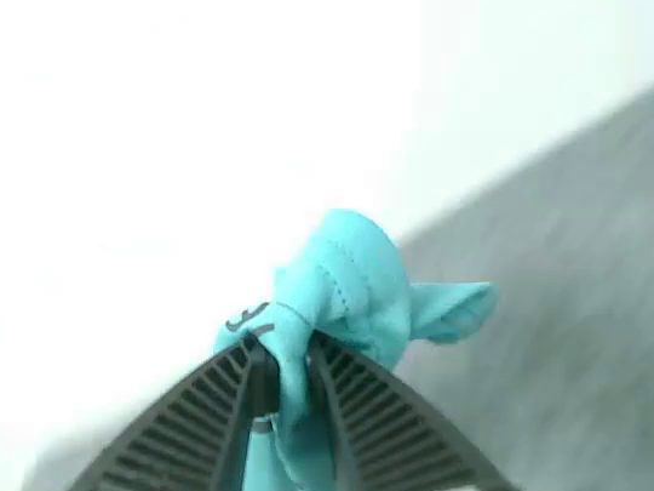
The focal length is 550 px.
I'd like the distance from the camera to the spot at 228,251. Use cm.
49.8 centimeters
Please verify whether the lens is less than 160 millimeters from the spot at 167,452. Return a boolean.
True
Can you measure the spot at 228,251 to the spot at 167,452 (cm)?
41.4 centimeters
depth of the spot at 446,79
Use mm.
454 millimeters
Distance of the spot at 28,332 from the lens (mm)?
487 millimeters
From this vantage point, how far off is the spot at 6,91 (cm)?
36.7 centimeters
